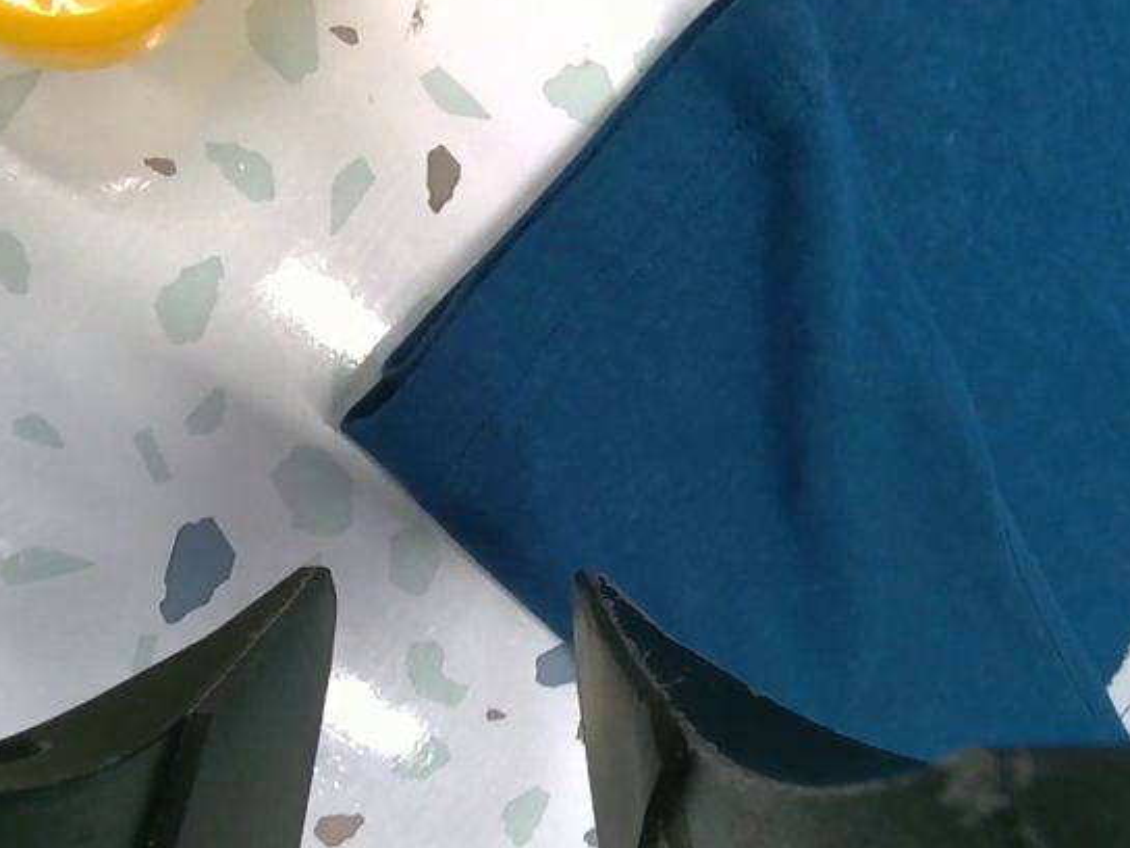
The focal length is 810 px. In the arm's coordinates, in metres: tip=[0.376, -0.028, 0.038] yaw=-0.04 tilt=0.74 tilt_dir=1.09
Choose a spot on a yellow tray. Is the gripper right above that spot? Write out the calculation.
Yellow tray: at (40, 7)
Spot straight below the gripper: (407, 546)
Gap right in the image ≈ -0.056 m
Gap up in the image ≈ 0.081 m
Image right, in the arm's axes = (cos(yaw), sin(yaw)) = (cos(-0.04), sin(-0.04)) = (0.999, -0.040)
Image up, in the arm's axes = (-sin(yaw), cos(yaw)) = (0.040, 0.999)
Move = gap right × image right + gap up × image up = -0.056 × (0.999, -0.040) + 0.081 × (0.040, 0.999) = (-0.053, 0.083) m
Target = tip + move = (0.376, -0.028) + (-0.053, 0.083) = (0.323, 0.055) m
Distance to move = √((-0.053)² + 0.083²) = 0.098 m
Lined up (within 0.02 m)? 0.098 ≥ 0.02, so no
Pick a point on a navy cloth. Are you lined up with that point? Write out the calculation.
Navy cloth: at (798, 371)
Spot straight below the gripper: (407, 546)
Gap right in the image ≈ 0.102 m
Gap up in the image ≈ 0.035 m
Image right, in the arm's axes = (cos(yaw), sin(yaw)) = (cos(-0.04), sin(-0.04)) = (0.999, -0.040)
Image up, in the arm's axes = (-sin(yaw), cos(yaw)) = (0.040, 0.999)
Move = gap right × image right + gap up × image up = 0.102 × (0.999, -0.040) + 0.035 × (0.040, 0.999) = (0.103, 0.031) m
Target = tip + move = (0.376, -0.028) + (0.103, 0.031) = (0.479, 0.003) m
Distance to move = √(0.103² + 0.031²) = 0.108 m
Lined up (within 0.02 m)? 0.108 ≥ 0.02, so no
